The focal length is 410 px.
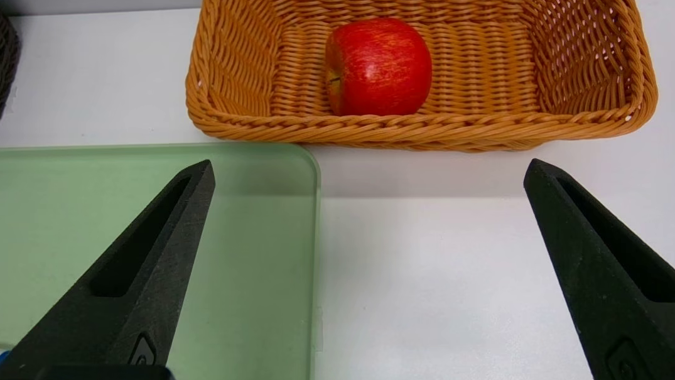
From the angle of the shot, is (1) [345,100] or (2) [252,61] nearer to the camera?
(1) [345,100]

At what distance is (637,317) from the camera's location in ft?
0.232

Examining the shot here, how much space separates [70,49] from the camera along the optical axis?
0.408 m

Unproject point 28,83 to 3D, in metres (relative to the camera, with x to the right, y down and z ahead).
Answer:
(-0.304, -0.105, 0.395)

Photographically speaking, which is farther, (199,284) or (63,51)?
(63,51)

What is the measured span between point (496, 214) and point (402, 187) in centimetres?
7.5

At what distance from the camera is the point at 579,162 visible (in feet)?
1.068

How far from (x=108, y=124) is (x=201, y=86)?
0.156 meters

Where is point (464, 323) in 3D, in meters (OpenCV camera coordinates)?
(0.089, 0.094, 0.286)

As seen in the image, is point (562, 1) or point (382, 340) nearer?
point (382, 340)

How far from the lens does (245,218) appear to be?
32.6cm

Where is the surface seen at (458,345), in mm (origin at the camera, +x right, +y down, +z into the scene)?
(83, 107, 281)

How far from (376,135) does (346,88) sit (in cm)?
4.6

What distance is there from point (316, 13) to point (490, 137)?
0.218 meters

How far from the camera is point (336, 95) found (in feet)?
0.962

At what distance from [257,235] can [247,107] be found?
3.96 inches

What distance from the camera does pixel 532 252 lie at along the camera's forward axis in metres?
0.302

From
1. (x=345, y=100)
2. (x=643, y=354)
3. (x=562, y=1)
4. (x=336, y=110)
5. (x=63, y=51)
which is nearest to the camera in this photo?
(x=643, y=354)

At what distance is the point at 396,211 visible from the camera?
321 millimetres

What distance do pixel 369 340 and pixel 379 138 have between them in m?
0.142

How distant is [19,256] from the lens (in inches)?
12.90

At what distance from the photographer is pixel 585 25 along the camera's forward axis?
29.7 centimetres

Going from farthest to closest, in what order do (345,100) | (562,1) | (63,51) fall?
(63,51)
(562,1)
(345,100)
